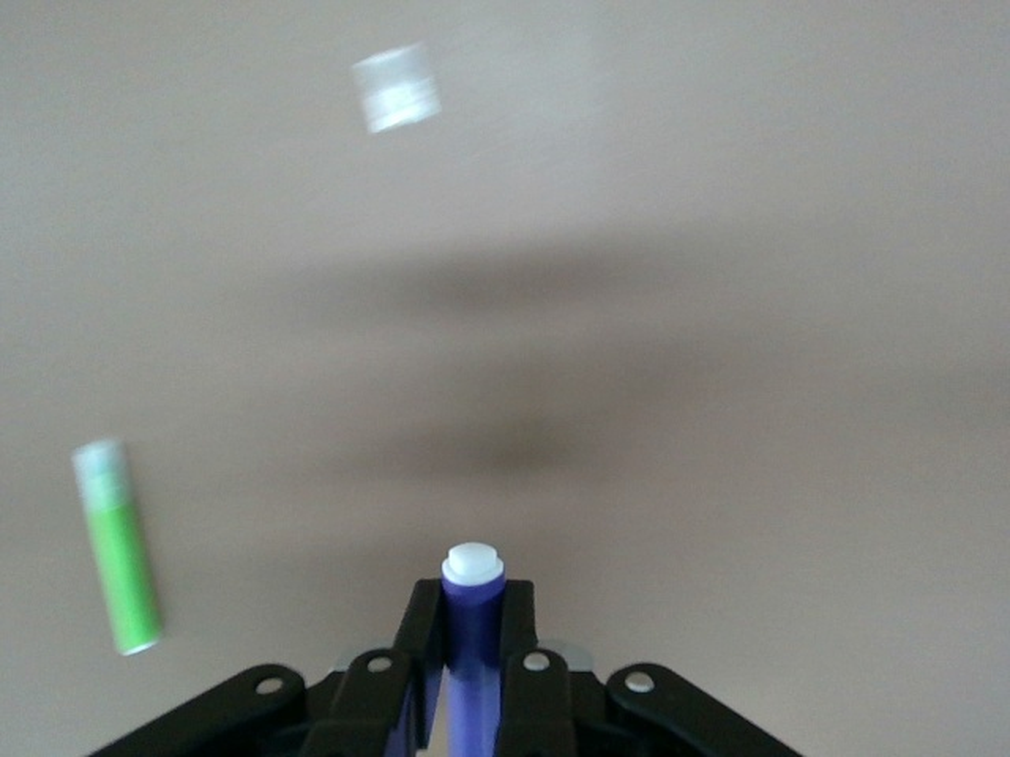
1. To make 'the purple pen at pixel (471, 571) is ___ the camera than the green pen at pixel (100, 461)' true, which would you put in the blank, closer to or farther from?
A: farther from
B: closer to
B: closer to
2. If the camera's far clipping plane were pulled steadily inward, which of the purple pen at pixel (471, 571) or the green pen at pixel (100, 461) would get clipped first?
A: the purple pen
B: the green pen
B: the green pen
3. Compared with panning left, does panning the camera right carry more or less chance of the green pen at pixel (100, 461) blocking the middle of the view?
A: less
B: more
A: less
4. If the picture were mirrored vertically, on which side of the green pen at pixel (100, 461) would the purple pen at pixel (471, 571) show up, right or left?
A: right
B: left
A: right
